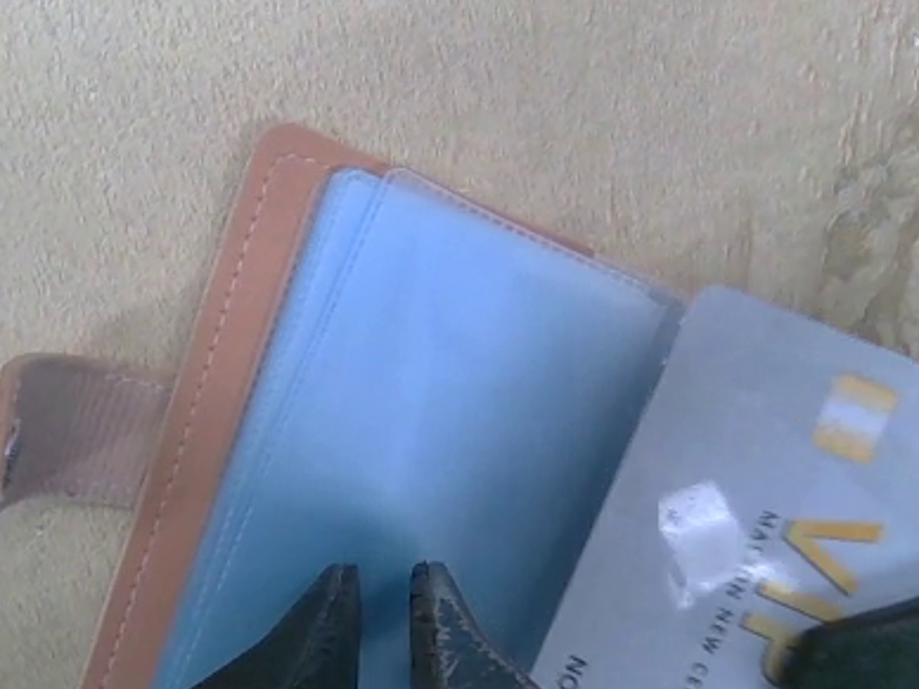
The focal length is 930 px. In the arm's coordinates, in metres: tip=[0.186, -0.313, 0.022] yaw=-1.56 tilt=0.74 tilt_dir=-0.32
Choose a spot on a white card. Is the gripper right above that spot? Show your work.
White card: pixel (813, 479)
Where the gripper would land: (379, 580)
Gap right in the image: about 0.054 m
Gap up in the image: about 0.020 m
Image right, in the arm's axes = (cos(yaw), sin(yaw)) = (cos(-1.56), sin(-1.56)) = (0.011, -1.000)
Image up, in the arm's axes = (-sin(yaw), cos(yaw)) = (1.000, 0.011)
Move = gap right * image right + gap up * image up = 0.054 * (0.011, -1.000) + 0.020 * (1.000, 0.011) = (0.021, -0.054) m
New position = tip + move = (0.186, -0.313) + (0.021, -0.054) = (0.207, -0.367) m
Length of the move = sqrt(0.021^2 + (-0.054)^2) = 0.058 m
Lined up (within 0.02 m)? 0.058 >= 0.02, so no
